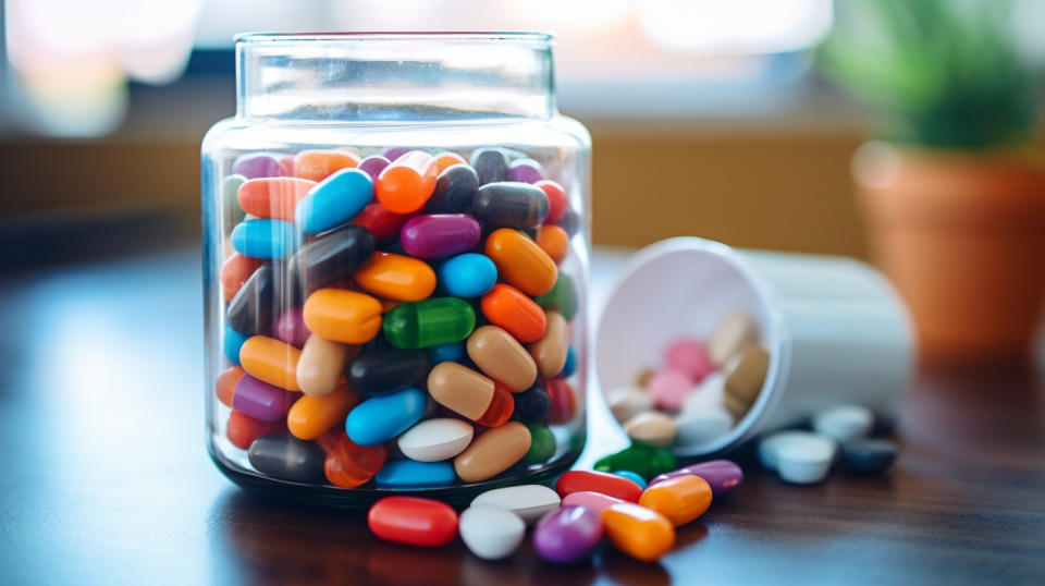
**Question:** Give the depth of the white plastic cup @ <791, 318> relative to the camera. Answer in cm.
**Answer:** I'd say 39 centimeters.

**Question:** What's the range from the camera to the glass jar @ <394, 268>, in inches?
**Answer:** 13 inches or so.

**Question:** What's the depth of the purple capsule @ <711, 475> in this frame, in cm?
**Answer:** Around 35 centimeters.

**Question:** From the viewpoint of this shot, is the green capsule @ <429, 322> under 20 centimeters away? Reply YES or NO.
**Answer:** NO.

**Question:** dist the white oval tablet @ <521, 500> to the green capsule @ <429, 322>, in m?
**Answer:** roughly 0.04 meters

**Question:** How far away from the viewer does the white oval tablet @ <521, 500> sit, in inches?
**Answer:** Estimated at 13 inches.

